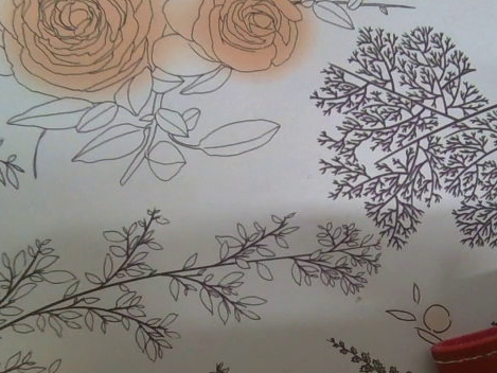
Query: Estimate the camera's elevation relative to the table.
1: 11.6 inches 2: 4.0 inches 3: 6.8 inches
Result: 2
